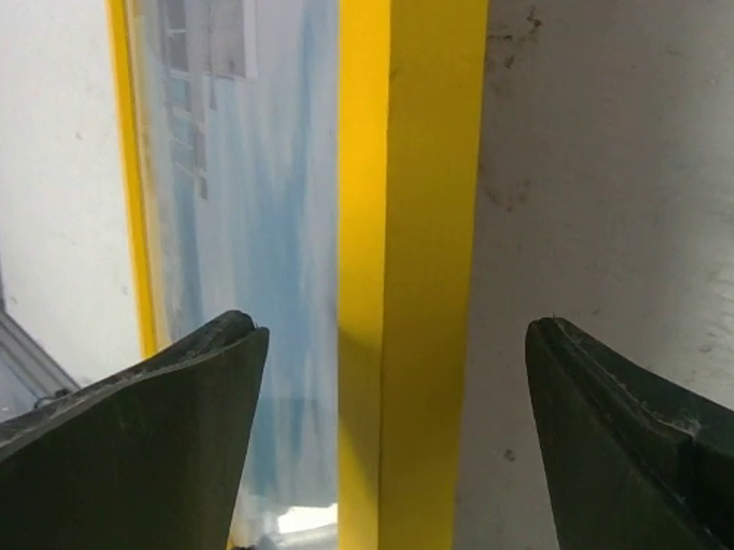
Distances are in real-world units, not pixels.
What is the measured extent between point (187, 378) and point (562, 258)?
0.154 meters

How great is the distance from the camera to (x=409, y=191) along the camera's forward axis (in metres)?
0.127

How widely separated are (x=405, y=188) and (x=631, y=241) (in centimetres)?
10.8

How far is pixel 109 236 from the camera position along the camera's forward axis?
1.592ft

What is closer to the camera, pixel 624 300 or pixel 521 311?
pixel 624 300

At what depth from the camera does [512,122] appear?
22.1 cm

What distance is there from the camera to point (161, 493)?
0.304ft

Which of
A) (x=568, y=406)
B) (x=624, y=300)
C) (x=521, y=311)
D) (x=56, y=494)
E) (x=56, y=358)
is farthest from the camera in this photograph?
(x=56, y=358)

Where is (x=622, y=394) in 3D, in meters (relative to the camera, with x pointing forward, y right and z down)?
(0.091, 0.037, 0.017)

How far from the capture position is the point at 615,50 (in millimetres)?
190

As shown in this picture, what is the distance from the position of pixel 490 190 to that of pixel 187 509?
166 mm

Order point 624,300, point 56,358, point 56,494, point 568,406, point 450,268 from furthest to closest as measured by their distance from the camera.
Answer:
point 56,358, point 624,300, point 450,268, point 568,406, point 56,494

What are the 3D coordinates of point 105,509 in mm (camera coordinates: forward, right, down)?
(75, -29, 26)

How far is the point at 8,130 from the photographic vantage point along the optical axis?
589 millimetres

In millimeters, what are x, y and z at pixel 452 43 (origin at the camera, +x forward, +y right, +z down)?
(124, 17, -46)

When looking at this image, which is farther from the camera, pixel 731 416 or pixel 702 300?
pixel 702 300

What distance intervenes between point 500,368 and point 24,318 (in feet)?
1.959

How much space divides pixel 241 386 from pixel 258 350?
1.7 cm

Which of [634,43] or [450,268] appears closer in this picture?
[450,268]

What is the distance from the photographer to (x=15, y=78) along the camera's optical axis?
548 millimetres

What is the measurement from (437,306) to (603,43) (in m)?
0.114

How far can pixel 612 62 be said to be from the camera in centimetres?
19.1

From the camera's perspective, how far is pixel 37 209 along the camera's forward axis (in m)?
0.583
